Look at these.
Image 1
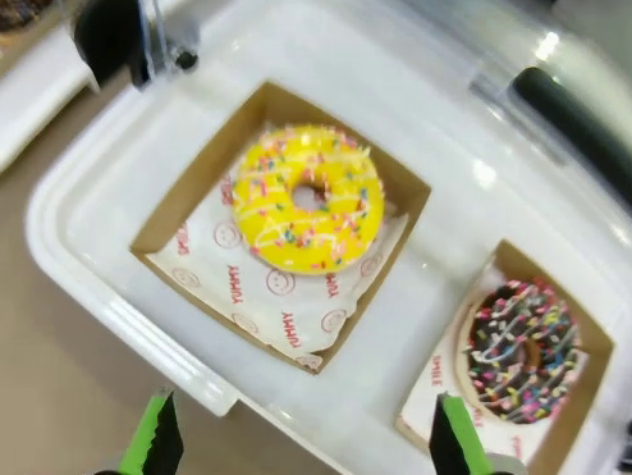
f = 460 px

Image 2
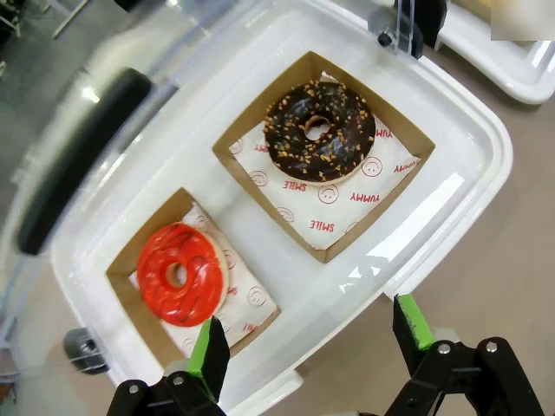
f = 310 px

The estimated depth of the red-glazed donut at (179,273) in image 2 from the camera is 10.6 inches.
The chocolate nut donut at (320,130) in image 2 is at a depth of 10.2 inches.
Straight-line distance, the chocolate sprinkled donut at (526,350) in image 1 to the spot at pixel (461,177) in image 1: 5.3 inches.
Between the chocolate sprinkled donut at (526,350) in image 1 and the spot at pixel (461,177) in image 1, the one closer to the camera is the chocolate sprinkled donut at (526,350) in image 1.
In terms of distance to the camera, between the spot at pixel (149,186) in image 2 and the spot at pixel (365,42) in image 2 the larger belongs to the spot at pixel (149,186) in image 2.
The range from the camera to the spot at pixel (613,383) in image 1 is 12.1 inches.
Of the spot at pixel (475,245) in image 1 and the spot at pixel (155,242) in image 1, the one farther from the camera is the spot at pixel (475,245) in image 1.
